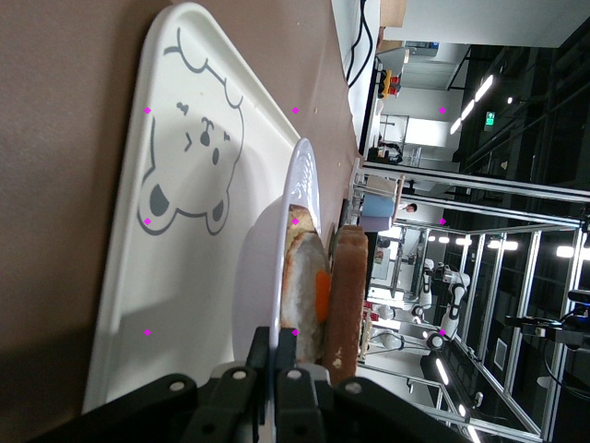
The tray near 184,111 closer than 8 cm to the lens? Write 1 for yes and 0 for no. 0
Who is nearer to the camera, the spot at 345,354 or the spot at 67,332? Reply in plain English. The spot at 67,332 is nearer the lens.
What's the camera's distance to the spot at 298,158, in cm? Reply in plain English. 21.5 cm from the camera.
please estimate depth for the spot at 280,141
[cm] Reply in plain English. That's 35.7 cm.
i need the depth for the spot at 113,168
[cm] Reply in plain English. It's 14.8 cm away.
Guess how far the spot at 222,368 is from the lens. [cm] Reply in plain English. It's roughly 13.3 cm from the lens.
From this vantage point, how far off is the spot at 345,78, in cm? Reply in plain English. The camera is 73.4 cm from the spot at 345,78.
